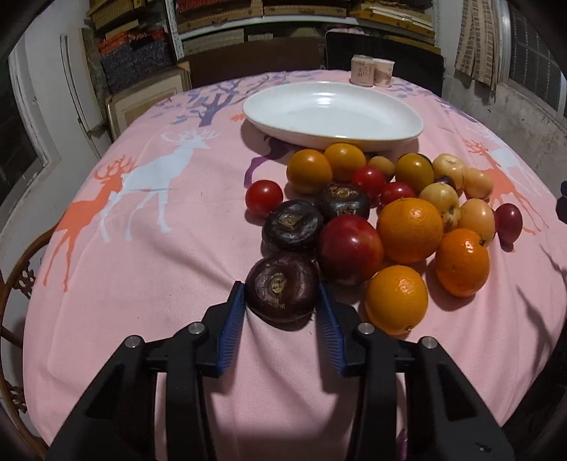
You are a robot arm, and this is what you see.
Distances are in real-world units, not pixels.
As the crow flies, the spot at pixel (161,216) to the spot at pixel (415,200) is 20cm.
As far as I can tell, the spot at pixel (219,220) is 17cm from the camera.
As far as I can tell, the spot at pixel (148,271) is 14cm from the camera.
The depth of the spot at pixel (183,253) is 14cm.
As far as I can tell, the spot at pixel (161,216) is 18cm from the camera.
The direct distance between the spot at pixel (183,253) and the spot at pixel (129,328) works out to 7cm.
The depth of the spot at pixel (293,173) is 17cm.
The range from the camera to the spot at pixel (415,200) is 12cm.
